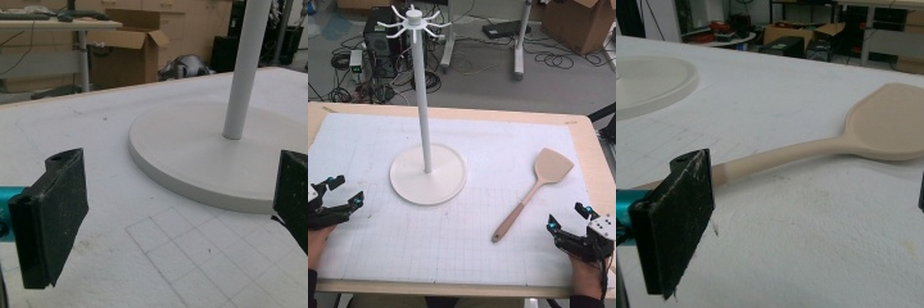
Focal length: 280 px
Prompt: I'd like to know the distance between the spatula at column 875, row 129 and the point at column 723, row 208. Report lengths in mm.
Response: 139

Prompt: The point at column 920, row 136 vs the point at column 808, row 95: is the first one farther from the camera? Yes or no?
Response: No.

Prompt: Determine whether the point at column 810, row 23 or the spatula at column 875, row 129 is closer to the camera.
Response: spatula at column 875, row 129

